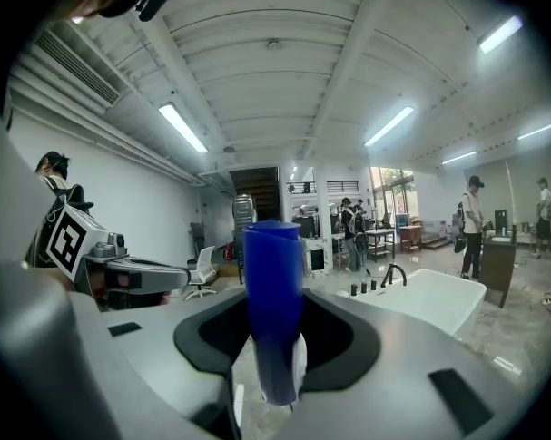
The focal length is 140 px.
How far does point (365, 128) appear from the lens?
2133mm

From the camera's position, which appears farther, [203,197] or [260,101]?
[203,197]

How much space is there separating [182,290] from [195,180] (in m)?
2.759

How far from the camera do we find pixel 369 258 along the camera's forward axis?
10.626 ft

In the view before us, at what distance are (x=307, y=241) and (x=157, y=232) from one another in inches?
124.57

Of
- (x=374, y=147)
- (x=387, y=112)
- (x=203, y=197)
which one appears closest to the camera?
(x=387, y=112)

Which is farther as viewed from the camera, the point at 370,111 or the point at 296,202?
the point at 296,202

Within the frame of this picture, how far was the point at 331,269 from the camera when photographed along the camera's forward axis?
2.927m

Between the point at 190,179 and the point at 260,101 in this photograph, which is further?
the point at 190,179

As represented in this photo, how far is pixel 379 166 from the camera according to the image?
10.680ft

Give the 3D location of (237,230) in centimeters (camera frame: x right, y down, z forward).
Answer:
(-97.5, 27.6, 345.8)

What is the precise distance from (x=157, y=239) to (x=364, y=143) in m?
4.603

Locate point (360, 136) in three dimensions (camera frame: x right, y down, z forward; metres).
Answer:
(1.814, -1.817, 2.421)

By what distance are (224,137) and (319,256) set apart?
2.990 metres

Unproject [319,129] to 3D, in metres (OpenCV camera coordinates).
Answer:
(0.744, -1.556, 2.053)

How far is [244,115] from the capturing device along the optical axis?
1.872 meters

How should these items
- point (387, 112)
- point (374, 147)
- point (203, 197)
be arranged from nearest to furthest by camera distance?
1. point (387, 112)
2. point (374, 147)
3. point (203, 197)

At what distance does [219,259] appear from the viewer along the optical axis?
3.935 m

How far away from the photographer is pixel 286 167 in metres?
3.558

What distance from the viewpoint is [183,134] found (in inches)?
63.39

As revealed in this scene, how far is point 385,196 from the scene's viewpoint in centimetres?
412.3

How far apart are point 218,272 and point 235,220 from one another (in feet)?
4.553

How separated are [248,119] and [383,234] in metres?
3.944
